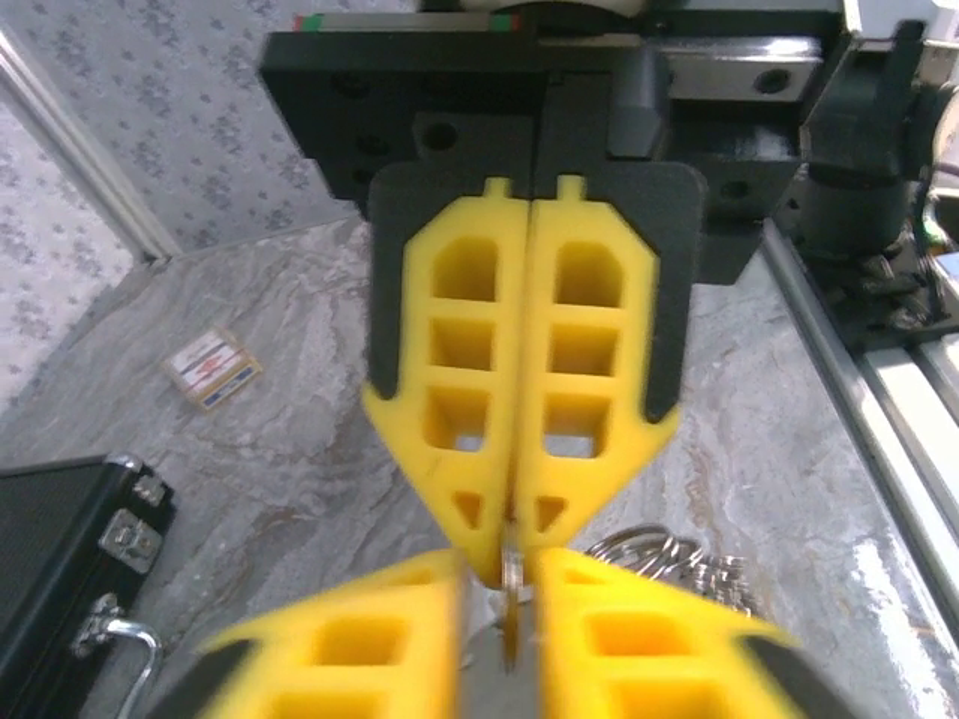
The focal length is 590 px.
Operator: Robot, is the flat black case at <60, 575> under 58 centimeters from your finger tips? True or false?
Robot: True
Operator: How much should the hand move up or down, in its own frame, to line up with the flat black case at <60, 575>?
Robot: Down by 17.8 centimeters
